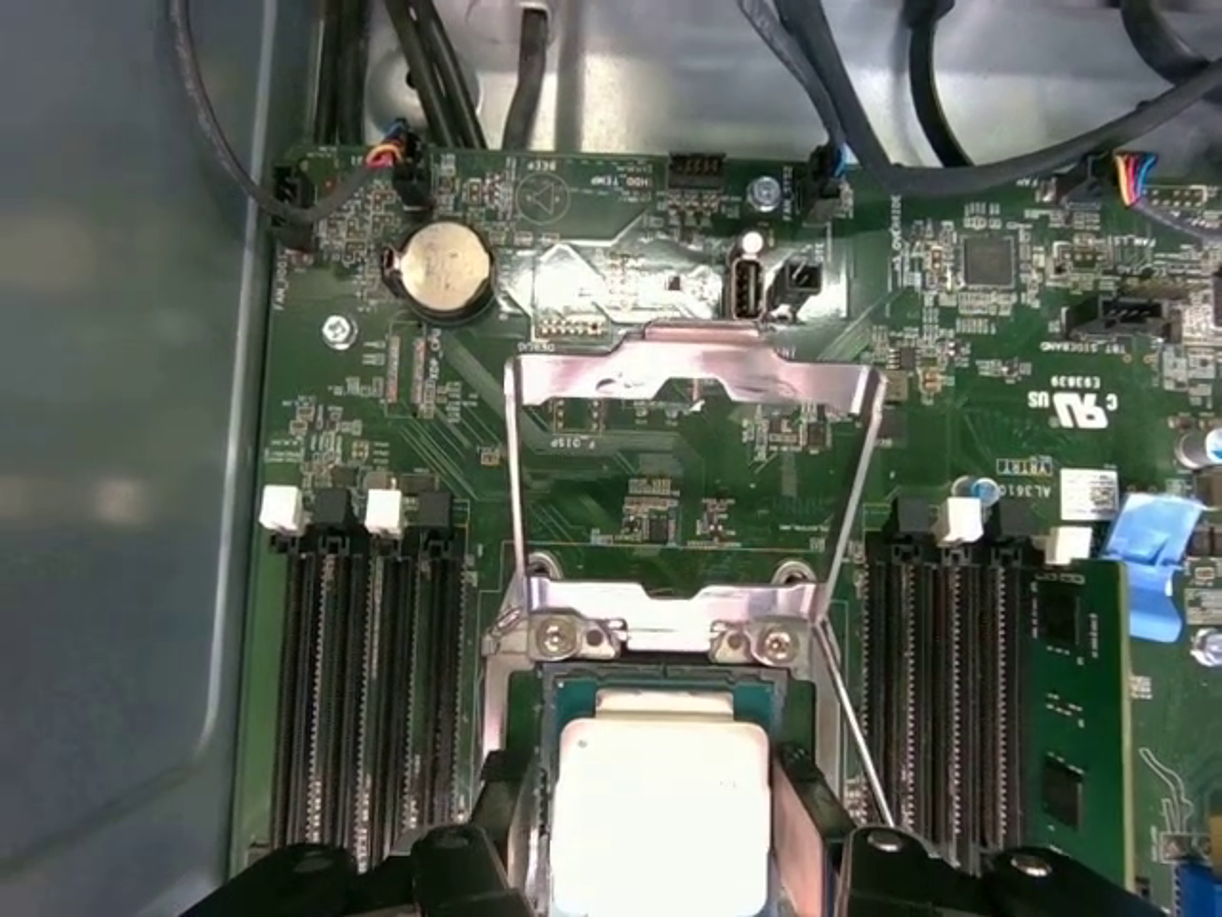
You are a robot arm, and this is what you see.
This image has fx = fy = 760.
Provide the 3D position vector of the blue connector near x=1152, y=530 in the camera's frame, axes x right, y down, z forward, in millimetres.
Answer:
(117, 14, 160)
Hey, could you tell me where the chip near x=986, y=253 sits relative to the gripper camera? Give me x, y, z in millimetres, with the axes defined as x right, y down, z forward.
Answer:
(87, -49, 172)
